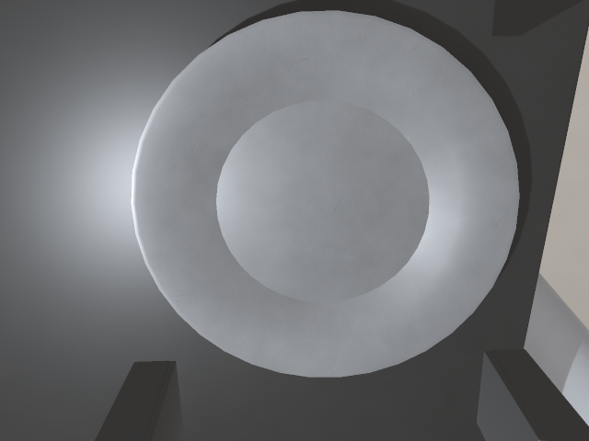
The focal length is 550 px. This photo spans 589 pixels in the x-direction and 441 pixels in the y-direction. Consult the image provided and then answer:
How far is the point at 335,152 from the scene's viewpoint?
1.145 ft

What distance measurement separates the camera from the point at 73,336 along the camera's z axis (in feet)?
1.35

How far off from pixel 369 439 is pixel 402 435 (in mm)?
26

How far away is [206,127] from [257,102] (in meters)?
0.04

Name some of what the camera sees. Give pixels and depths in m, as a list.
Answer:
- plate (325,194): 0.359 m

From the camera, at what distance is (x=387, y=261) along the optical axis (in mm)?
373

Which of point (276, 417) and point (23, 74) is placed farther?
point (276, 417)

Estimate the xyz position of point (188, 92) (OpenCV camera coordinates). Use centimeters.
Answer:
(-6.3, -7.6, 32.7)

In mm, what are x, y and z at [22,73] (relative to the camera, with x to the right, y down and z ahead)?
(-171, -93, 345)

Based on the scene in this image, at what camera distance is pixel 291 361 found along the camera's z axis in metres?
0.39

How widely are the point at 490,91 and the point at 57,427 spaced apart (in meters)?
0.41

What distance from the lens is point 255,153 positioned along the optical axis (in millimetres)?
352

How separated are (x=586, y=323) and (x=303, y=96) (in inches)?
44.48

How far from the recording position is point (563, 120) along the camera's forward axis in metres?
0.34

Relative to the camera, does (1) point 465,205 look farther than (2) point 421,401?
No

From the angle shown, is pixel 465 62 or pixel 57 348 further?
pixel 57 348

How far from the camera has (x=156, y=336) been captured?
40.7cm

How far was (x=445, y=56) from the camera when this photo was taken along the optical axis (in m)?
0.31
